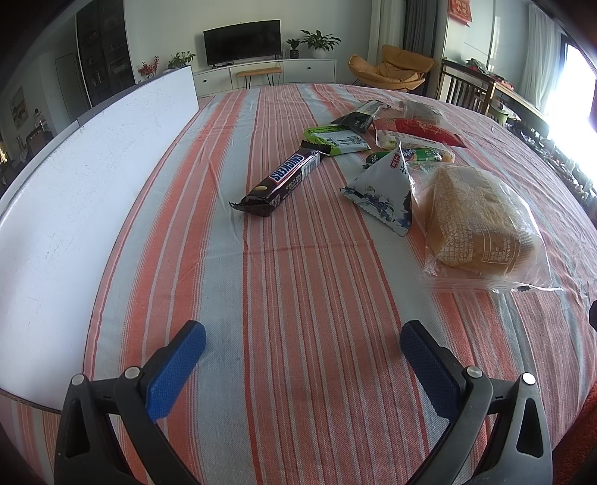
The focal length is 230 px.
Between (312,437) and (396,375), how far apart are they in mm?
50

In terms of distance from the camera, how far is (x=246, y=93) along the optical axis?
15.57 inches

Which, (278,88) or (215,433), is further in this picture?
(278,88)

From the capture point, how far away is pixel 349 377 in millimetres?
97

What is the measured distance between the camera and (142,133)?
17.8 centimetres

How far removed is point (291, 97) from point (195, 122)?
7.06 inches

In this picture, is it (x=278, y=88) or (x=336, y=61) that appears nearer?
(x=278, y=88)

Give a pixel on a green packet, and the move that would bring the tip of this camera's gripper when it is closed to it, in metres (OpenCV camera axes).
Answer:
(336, 138), offset (0.037, -0.157, 0.084)

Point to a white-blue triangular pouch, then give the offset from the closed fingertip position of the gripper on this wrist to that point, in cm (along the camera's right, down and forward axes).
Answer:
(384, 190), offset (5.7, -8.0, 1.5)

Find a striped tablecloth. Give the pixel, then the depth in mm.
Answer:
(299,299), 122 mm

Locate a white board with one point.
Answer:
[75,209]

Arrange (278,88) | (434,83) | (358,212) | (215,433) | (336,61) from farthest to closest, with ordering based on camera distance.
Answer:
(336,61) > (434,83) > (278,88) > (358,212) > (215,433)

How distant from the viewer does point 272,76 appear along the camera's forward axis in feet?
6.501

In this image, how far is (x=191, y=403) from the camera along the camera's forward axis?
0.087m

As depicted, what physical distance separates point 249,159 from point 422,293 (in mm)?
193

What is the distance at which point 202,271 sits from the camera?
13.3cm

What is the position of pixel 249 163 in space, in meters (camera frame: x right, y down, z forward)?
(-0.050, -0.090, 0.206)

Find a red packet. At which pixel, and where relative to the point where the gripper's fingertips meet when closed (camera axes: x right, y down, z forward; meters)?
(422, 131), offset (0.151, -0.191, 0.096)

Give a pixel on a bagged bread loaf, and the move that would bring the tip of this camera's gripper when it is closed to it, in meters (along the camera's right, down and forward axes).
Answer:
(481,220), offset (0.099, -0.054, -0.034)

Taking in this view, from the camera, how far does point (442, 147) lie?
0.213m

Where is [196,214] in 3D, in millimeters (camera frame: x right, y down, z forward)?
(-82, -32, 164)

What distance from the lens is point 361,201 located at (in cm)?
16.1

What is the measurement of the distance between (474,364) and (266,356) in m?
0.117
